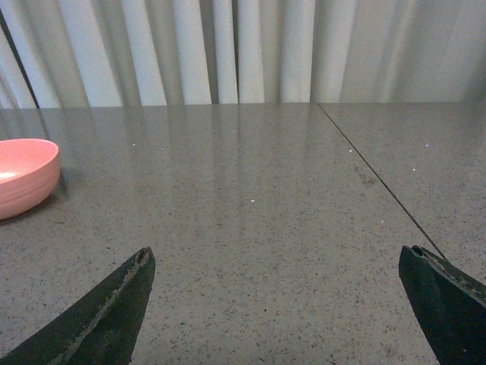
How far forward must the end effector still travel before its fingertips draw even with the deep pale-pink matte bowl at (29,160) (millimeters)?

about 283 mm

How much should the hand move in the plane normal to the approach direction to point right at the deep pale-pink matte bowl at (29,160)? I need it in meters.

left 0.292 m, then down 0.099 m

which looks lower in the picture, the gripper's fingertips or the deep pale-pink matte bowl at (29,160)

the gripper's fingertips

